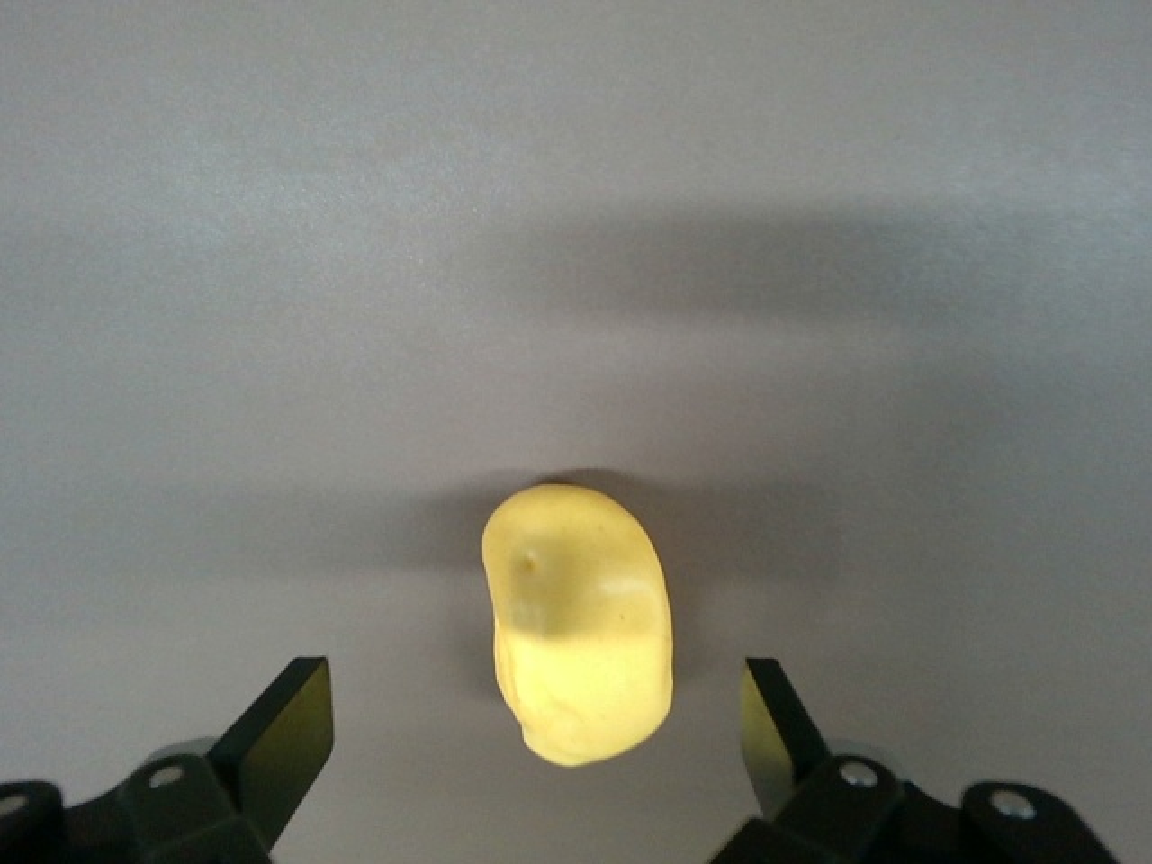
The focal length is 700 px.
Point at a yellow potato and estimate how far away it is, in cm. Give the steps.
Pixel: (578, 593)
Edge pixels: (564, 484), (596, 759)
Size in pixels = √((596 − 564)² + (759 − 484)²) = 277 px
Physical size ≈ 8.1 cm
Distance = focal length × physical size / size in pixels = 700 × 8.1 / 277 = 20.5 cm
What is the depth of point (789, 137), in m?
0.197
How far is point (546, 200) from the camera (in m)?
0.203
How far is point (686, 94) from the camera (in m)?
0.195
